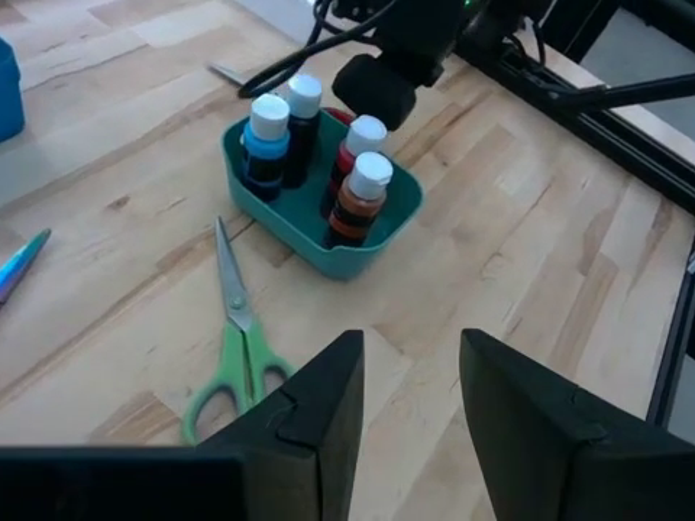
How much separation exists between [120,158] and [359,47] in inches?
13.17

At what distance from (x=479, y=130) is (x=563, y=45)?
0.677 m

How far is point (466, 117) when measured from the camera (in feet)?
1.846

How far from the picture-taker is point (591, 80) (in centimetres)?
68.9

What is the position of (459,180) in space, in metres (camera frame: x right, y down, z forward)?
(0.121, -0.086, 0.497)

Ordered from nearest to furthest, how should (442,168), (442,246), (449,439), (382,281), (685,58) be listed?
(449,439)
(382,281)
(442,246)
(442,168)
(685,58)

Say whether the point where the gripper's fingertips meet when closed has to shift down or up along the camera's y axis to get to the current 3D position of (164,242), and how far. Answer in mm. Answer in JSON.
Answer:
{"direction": "up", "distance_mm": 34}

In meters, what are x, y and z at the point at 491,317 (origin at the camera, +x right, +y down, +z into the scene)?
(0.127, 0.050, 0.405)

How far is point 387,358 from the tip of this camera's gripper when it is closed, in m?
0.258

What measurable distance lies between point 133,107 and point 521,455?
46.4cm

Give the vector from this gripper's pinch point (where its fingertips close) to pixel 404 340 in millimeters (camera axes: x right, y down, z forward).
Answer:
(30, 44, 263)

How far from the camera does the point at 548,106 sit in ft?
1.985

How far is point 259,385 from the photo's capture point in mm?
318

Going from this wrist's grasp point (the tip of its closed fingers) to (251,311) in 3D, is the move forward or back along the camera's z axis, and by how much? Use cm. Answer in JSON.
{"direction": "forward", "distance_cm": 24.3}

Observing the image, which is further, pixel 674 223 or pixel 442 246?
pixel 674 223

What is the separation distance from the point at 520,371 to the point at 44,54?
1.730 feet

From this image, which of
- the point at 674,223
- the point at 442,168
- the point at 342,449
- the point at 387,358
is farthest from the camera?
the point at 674,223

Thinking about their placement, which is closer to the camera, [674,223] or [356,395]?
[356,395]

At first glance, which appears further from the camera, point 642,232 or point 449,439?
point 642,232

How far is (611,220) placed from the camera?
523 mm

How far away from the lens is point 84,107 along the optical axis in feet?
1.398

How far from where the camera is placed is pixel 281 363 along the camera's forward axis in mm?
332

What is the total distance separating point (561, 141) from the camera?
586mm

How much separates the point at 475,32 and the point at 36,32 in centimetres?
49.8

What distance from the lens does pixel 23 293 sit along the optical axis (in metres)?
0.324

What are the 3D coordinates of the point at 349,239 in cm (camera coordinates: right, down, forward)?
(0.2, -1.6, 36.6)
